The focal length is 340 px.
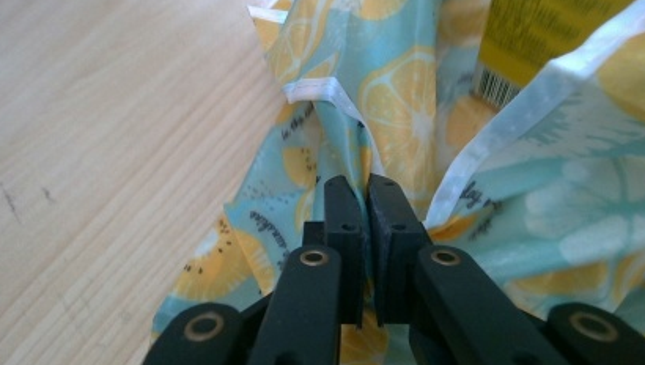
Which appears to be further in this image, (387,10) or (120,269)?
(120,269)

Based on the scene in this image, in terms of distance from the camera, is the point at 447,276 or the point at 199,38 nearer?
the point at 447,276

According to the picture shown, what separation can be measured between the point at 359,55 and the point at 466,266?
3.25 inches

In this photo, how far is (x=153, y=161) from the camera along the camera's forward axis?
190 mm

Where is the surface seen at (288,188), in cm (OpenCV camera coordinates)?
(-1.6, 0.3, 16.1)

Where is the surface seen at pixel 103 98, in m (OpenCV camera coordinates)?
(-0.144, -0.055, 0.221)

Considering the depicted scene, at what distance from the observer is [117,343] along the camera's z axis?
153 millimetres

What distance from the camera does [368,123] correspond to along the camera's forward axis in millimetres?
117

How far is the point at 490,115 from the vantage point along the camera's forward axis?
0.154 metres

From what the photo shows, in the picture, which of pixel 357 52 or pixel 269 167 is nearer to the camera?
pixel 357 52

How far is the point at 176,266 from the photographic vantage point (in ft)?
0.529

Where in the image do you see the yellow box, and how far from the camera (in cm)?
[538, 35], 11.0 cm

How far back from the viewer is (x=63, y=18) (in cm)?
27.0

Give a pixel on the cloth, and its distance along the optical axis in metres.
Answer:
(397, 114), 0.118 metres

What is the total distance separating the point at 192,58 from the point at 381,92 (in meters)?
0.149

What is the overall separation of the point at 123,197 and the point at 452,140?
0.173m

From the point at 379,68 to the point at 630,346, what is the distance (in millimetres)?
99

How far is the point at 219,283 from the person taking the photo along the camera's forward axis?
148mm

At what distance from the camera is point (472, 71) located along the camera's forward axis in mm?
163
